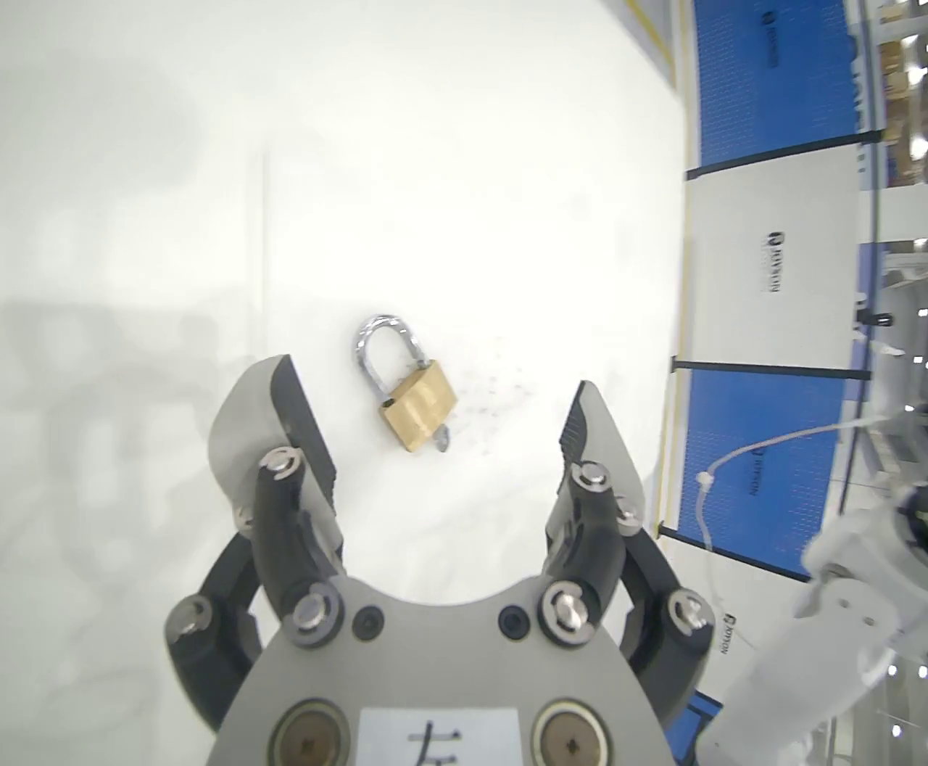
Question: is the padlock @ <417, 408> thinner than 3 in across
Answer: yes

